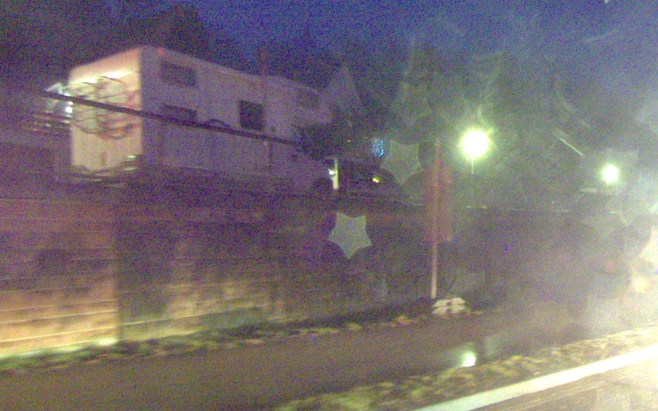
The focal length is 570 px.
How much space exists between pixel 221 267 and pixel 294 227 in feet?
5.86

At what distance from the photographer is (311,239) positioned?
1027 centimetres

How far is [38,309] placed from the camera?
6.57 meters

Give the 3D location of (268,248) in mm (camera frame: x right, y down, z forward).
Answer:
(-948, 668, 9409)

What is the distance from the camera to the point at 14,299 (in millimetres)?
6385

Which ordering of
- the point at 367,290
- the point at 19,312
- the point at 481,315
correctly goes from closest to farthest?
the point at 19,312
the point at 481,315
the point at 367,290

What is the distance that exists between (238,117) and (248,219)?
3.64m

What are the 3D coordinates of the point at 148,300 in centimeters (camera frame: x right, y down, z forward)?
(-227, 117, 761)

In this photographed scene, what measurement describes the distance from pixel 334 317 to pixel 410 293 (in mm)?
3023

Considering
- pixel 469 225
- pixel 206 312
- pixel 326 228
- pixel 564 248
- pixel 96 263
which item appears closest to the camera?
pixel 96 263

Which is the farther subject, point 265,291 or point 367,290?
point 367,290

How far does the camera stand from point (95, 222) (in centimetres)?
721

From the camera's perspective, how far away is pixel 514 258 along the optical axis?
59.8 ft

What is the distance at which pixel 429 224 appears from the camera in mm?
9611

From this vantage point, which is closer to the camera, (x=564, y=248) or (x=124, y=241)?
(x=124, y=241)

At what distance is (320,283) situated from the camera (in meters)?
10.3

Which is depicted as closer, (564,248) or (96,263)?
(96,263)

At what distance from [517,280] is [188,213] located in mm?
12914

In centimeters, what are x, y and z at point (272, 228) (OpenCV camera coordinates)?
(-90, 36, 952)

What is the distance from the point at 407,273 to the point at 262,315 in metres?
4.57

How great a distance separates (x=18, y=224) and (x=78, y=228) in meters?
0.64

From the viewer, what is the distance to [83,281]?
22.8 ft

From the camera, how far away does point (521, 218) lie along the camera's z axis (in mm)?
19185
